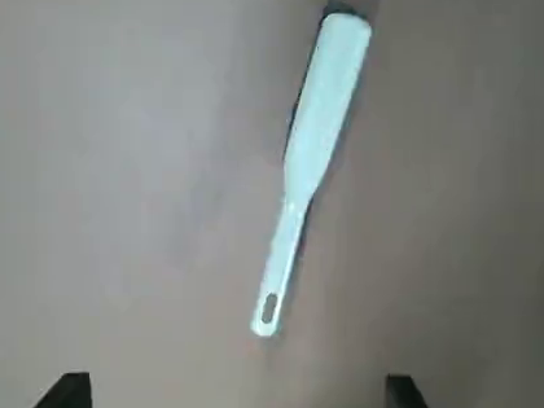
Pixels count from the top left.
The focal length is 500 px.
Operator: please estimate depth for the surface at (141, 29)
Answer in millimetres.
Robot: 429 mm
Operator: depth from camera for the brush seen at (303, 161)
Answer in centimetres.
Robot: 42.7 cm
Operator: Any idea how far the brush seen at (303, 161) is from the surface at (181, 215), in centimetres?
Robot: 14.0 cm
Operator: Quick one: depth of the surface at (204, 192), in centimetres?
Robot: 48.3 cm
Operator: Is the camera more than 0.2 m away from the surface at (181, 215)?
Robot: yep
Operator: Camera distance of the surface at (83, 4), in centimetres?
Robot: 42.2 cm
